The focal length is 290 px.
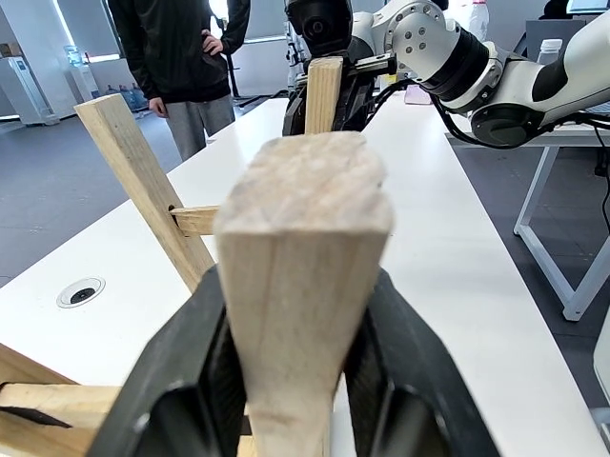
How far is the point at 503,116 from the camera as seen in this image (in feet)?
0.984

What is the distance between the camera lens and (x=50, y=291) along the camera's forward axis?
40.0 centimetres

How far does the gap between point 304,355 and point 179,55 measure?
1.392 m

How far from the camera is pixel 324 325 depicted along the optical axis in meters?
0.060

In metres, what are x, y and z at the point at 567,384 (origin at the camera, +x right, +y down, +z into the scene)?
(0.231, 0.124, 0.251)

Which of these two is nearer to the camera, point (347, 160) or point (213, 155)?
point (347, 160)

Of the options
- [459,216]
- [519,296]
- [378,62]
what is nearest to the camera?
[378,62]

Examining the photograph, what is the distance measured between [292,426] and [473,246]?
0.403m

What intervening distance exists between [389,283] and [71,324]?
0.426 m

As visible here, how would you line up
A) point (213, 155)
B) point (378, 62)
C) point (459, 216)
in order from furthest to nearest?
point (213, 155) > point (459, 216) > point (378, 62)

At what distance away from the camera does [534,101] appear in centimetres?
28.4

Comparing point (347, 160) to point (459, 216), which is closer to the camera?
point (347, 160)

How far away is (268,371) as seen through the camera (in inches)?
2.58

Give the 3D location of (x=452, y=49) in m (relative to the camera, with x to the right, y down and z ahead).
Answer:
(0.147, -0.192, 0.287)

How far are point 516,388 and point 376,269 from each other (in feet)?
0.937

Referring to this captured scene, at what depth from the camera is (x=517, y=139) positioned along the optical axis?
0.313m

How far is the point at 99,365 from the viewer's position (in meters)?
0.305

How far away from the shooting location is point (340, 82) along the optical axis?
0.234 m

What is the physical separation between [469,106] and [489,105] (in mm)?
19

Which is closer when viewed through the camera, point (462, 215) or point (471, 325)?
point (471, 325)

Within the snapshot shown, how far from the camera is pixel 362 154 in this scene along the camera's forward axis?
0.072 metres

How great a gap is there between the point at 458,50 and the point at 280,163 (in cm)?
32.1

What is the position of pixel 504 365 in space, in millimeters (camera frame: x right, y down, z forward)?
(187, 114, 269)
